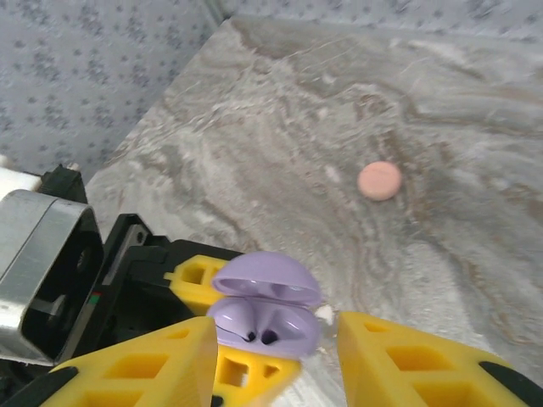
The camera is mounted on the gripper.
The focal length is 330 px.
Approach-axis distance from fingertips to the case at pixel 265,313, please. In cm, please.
3.4 cm in the pointing direction.

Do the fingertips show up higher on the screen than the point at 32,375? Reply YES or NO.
YES.

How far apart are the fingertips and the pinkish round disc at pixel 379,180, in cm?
Around 32.5 cm to the pinkish round disc at pixel 379,180.

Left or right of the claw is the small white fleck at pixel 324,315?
It's right for the small white fleck at pixel 324,315.

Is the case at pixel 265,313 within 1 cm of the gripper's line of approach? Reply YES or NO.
NO.

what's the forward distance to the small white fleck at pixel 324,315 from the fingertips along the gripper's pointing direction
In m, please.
0.201 m from the fingertips.

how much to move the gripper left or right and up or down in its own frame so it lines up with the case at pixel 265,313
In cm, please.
Aligning the claw with the case at pixel 265,313 in the gripper's frame takes 0.4 cm to the left and 2.8 cm down.

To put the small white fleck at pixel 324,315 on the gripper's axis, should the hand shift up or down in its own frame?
In the gripper frame, pointing straight at the small white fleck at pixel 324,315 requires the gripper to move down.

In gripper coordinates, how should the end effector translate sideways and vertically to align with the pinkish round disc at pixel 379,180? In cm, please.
The in-plane displacement from the gripper axis to the pinkish round disc at pixel 379,180 amounts to 12.3 cm to the right and 7.3 cm down.

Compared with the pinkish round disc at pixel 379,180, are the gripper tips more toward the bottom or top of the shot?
The gripper tips are nearer the bottom of the shot than the pinkish round disc at pixel 379,180.

